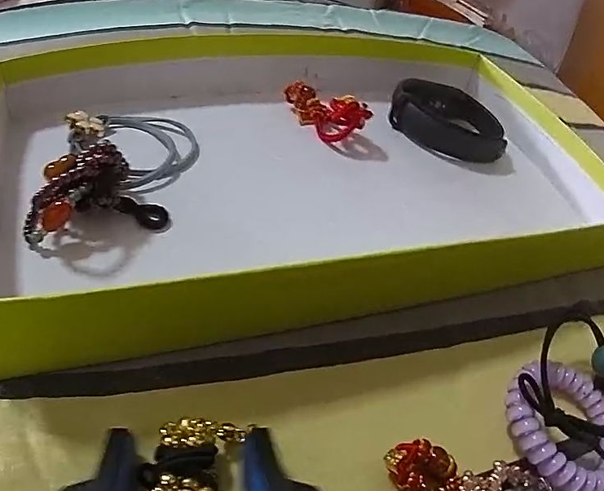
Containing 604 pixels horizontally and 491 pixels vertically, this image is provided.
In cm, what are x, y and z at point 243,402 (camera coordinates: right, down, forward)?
(-1.5, 4.3, 13.2)

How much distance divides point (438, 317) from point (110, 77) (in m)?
0.178

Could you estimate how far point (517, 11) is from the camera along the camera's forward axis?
143.3cm

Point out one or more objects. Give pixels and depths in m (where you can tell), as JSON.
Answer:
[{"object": "gold-bead hair tie", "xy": [187, 478]}, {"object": "green tray", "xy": [280, 307], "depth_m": 0.137}, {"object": "purple spiral tie", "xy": [565, 462]}, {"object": "black band", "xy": [447, 131]}, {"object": "red ornament", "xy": [423, 466], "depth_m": 0.122}, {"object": "red knot", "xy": [329, 115], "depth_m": 0.228}]

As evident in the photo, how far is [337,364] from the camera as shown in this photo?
148 mm

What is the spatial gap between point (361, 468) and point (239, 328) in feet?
0.171

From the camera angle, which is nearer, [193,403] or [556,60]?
[193,403]

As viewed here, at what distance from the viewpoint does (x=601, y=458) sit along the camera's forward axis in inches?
5.60

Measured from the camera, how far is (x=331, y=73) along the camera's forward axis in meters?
0.265

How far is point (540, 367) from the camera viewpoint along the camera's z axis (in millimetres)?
153

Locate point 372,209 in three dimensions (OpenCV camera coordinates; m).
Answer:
(0.029, -0.015, 0.201)

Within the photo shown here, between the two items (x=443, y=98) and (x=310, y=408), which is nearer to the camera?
(x=310, y=408)

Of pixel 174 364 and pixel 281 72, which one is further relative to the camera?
pixel 281 72

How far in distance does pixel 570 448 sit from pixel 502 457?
0.102 ft

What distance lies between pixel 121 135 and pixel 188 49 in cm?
5.8

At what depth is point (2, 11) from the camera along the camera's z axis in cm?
29.7

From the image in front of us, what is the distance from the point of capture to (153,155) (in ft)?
0.653

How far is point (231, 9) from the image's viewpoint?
0.345 meters
